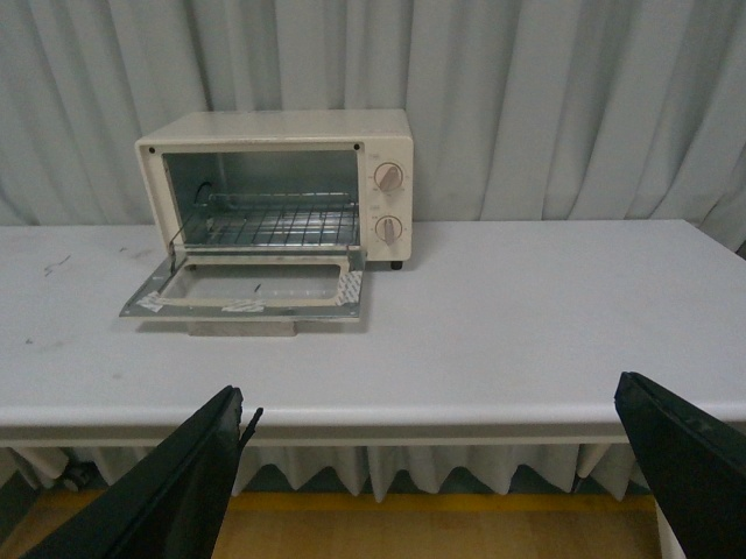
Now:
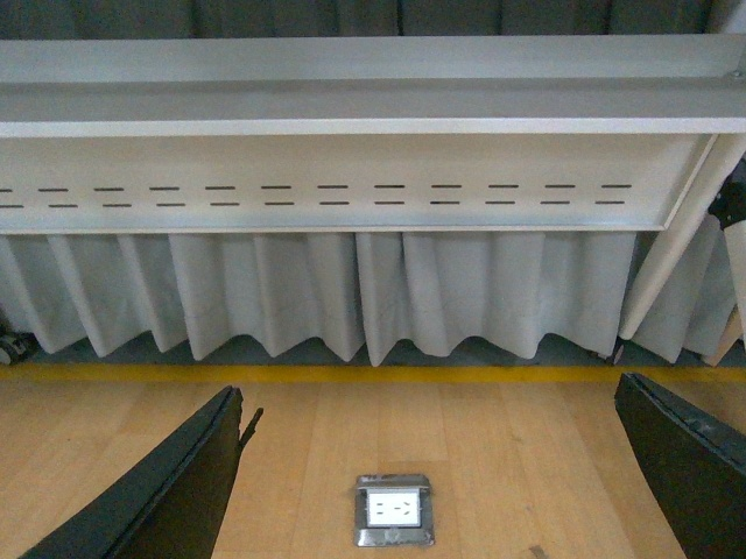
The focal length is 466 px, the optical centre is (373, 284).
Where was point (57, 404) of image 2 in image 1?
hidden
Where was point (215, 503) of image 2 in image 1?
on the gripper
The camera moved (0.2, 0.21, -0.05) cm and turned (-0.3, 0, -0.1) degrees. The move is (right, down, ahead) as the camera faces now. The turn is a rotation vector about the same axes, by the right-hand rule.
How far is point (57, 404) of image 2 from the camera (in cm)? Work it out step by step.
Same point in image 1: hidden, so can't triangulate
Depth ≈ 91.7 cm
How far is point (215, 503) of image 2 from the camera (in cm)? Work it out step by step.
Same point in image 1: it moves with the camera, so can't triangulate
Depth ≈ 8.5 cm
